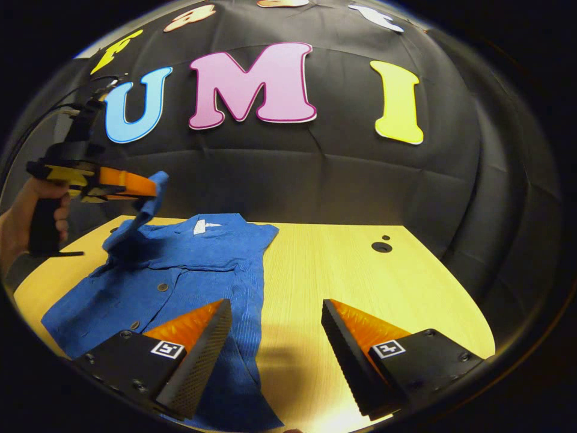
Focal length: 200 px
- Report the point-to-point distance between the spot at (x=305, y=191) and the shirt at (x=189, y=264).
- 370 mm
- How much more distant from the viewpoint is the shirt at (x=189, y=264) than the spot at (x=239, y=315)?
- 110 mm
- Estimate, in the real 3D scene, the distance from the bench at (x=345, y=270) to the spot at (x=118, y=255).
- 509 mm
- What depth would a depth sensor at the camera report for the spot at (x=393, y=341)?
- 65 mm
